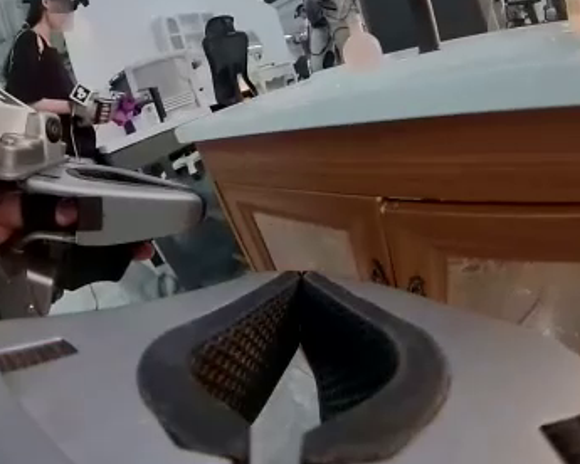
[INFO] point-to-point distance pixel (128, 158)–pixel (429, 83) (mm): 896
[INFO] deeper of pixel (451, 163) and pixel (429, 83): pixel (451, 163)
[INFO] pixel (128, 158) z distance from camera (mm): 748
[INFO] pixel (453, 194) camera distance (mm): 175
